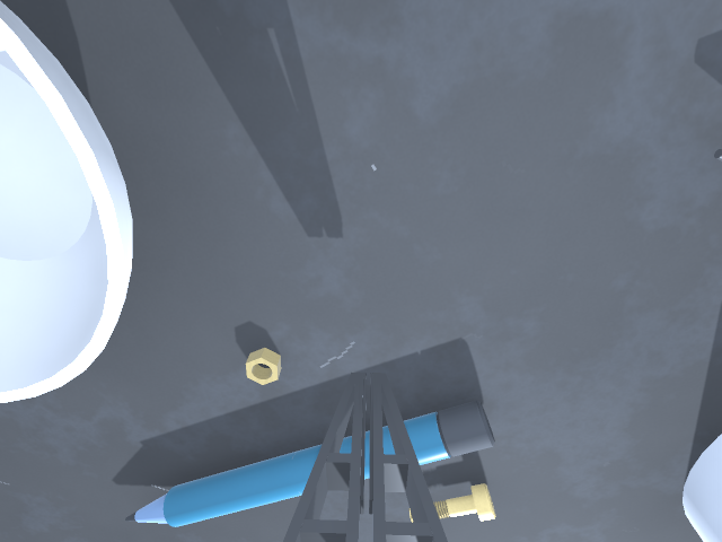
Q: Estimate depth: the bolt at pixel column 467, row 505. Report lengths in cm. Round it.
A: 14 centimetres
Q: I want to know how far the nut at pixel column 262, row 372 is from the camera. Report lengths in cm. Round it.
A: 12 centimetres
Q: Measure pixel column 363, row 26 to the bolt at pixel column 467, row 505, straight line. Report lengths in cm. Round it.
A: 15 centimetres
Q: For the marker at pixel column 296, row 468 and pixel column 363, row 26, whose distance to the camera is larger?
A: the marker at pixel column 296, row 468
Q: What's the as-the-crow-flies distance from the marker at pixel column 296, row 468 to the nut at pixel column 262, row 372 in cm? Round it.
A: 4 centimetres
